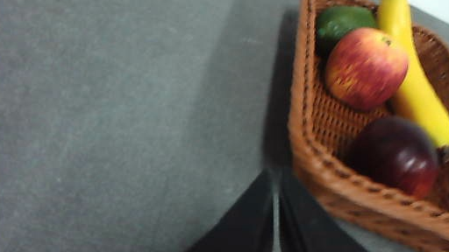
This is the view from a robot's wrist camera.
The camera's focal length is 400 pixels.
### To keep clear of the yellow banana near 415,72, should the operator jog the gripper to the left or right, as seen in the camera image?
Left.

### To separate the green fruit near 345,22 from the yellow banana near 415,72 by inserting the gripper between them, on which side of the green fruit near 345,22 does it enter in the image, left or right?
Right.

